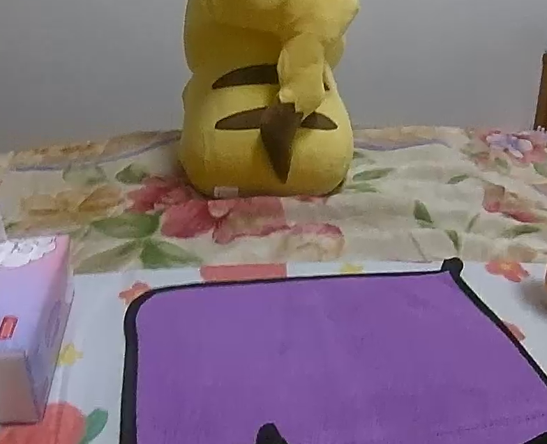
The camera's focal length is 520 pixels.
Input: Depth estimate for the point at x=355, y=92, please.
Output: 1.719 metres
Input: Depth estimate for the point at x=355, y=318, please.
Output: 0.385 metres
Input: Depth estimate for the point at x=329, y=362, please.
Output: 0.333 metres
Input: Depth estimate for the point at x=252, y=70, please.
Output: 0.640 metres
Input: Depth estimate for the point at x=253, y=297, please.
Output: 0.407 metres
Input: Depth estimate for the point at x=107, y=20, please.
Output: 1.461 metres
